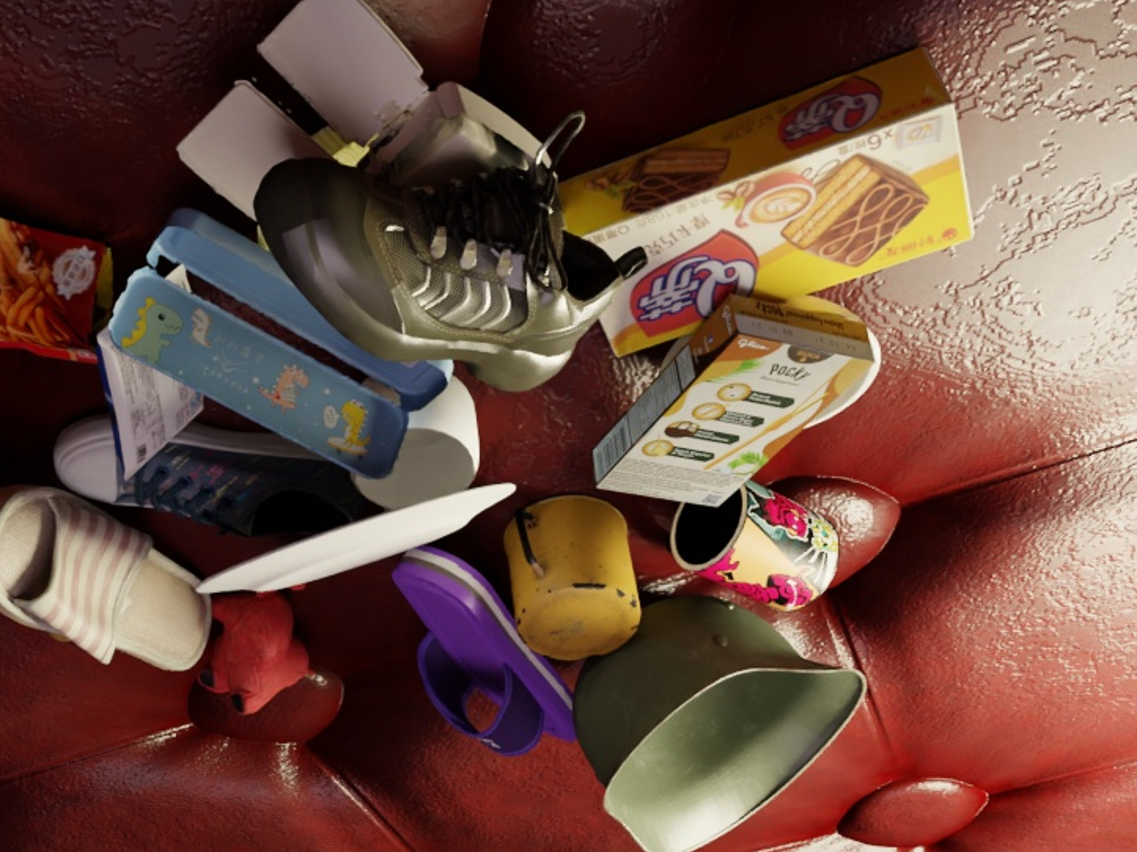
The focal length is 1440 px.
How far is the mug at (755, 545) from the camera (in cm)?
113.1
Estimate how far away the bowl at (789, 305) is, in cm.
99.1
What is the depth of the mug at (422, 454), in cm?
103.8
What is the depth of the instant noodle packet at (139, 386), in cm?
97.6
